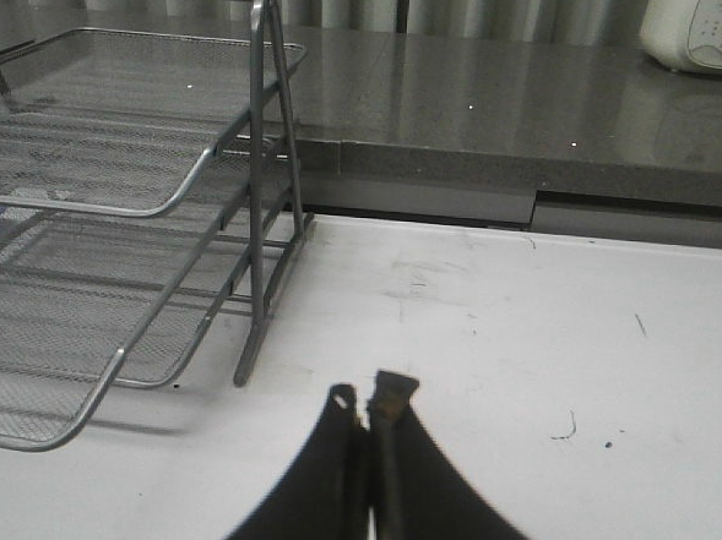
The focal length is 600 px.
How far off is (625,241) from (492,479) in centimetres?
39.5

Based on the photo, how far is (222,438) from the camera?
0.426 m

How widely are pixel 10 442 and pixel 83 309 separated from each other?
25.3 centimetres

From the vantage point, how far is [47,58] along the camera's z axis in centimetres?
59.7

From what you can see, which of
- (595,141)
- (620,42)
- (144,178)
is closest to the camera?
(144,178)

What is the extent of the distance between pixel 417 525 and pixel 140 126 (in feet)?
1.621

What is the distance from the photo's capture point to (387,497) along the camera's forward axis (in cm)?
7.6

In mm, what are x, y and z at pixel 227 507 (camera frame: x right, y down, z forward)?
(-83, 148, 381)

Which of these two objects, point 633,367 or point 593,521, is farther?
point 633,367

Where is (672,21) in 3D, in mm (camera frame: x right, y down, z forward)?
(467, -374, 913)

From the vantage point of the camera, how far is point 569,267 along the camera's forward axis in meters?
0.640

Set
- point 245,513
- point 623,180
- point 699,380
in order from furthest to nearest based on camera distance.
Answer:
point 623,180, point 699,380, point 245,513

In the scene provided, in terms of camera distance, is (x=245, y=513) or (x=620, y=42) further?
(x=620, y=42)

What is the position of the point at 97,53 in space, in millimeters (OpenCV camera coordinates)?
(-283, -233, 648)

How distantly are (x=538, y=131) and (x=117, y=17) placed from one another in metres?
0.830

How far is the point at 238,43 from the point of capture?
2.121 ft

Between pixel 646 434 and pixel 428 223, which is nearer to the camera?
pixel 646 434

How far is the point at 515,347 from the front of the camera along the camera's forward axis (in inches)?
20.70

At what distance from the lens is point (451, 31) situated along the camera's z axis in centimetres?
113.4

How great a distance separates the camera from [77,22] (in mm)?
1064

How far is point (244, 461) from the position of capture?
0.410m

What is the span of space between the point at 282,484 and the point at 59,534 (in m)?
0.350

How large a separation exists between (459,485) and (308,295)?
0.504 metres
